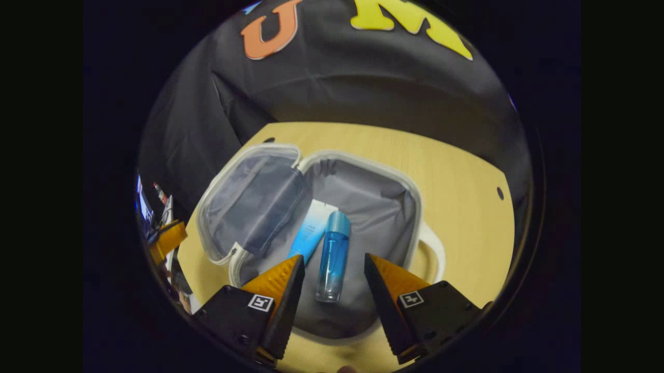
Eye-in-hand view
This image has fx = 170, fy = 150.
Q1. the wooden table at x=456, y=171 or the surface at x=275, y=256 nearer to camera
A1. I'd say the surface at x=275, y=256.

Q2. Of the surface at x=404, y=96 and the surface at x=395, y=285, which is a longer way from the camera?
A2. The surface at x=404, y=96 is further away.

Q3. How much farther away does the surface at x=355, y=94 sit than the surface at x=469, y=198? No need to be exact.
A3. 156 mm behind.

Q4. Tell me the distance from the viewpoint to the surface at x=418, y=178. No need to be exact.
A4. The depth is 356 mm.

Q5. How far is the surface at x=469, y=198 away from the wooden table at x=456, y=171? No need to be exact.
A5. The distance is about 95 mm.

